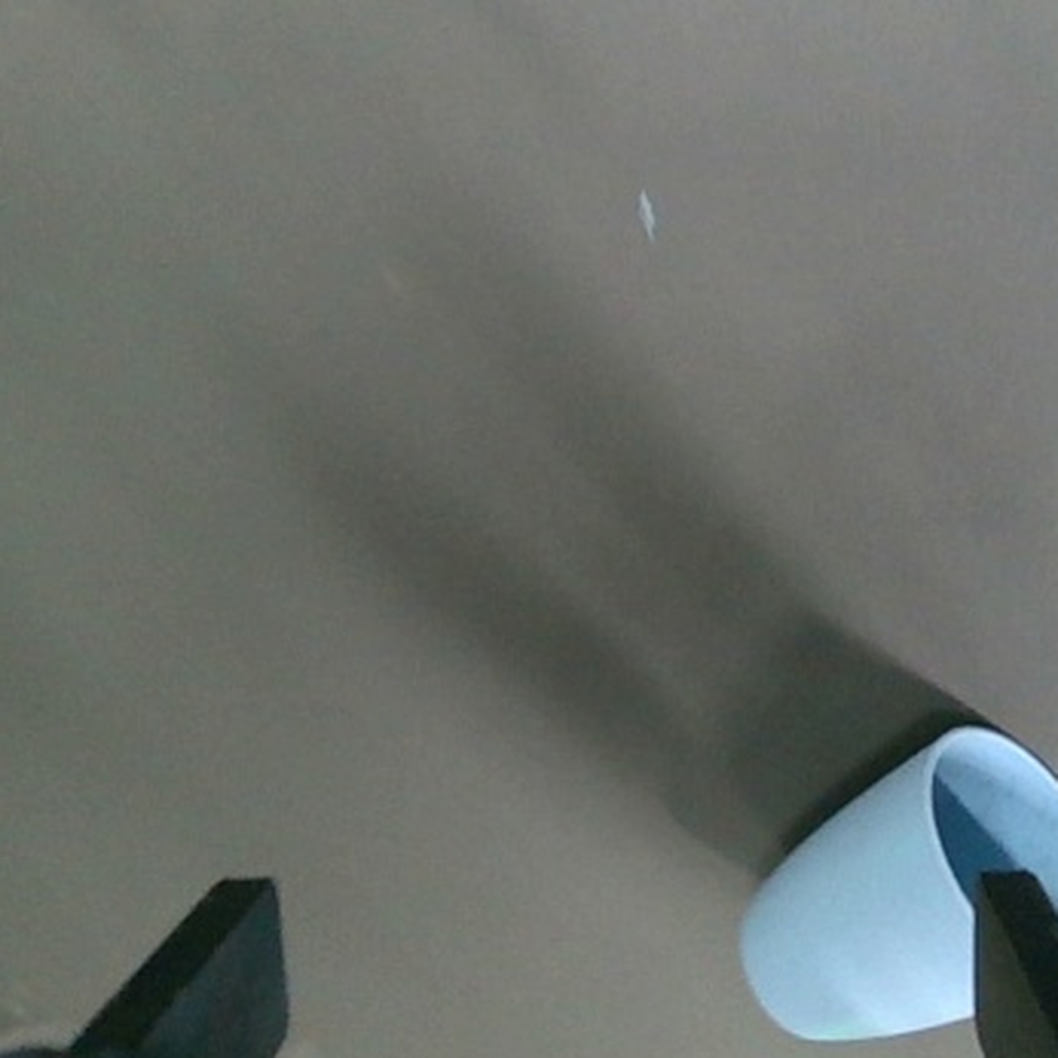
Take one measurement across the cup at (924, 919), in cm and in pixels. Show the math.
Real size: about 6.7 cm
Edges: (875, 784), (961, 1019)
Size in the image = sqrt((961 - 875)^2 + (1019 - 784)^2) = 250 px
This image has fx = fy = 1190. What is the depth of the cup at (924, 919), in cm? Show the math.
Distance = focal length * real size / size in the image = 1190 * 6.7 / 250 = 31.9 cm
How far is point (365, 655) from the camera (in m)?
0.40
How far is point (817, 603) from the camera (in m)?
0.35
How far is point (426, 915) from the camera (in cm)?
46.9
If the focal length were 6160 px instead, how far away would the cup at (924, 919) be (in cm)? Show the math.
Distance = focal length * real size / size in the image = 6160 * 6.7 / 250 = 165.1 cm
